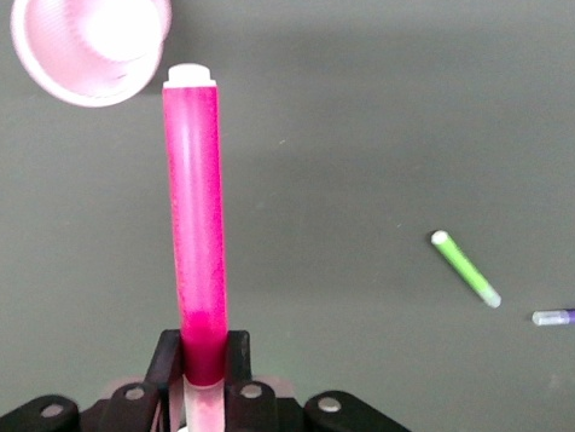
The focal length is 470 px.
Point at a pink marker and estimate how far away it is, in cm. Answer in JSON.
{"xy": [190, 93], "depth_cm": 13.4}
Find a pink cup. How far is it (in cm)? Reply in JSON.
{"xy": [91, 17], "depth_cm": 37.6}
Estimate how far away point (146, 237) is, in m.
0.493
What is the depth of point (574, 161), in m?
0.456
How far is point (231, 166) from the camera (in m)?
0.452
